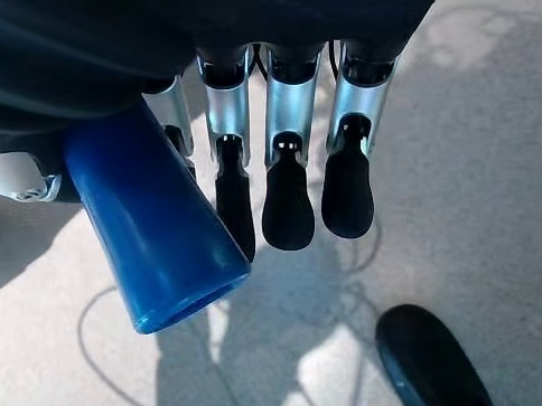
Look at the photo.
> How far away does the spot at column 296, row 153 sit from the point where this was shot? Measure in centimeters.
14.1 cm.
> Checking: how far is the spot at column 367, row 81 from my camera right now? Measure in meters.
0.122 m.
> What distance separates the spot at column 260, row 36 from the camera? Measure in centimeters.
6.9 cm.
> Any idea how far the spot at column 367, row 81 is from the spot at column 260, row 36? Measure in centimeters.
6.3 cm.
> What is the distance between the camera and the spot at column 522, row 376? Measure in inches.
14.8 in.
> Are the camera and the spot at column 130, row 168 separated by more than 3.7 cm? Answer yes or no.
Yes.
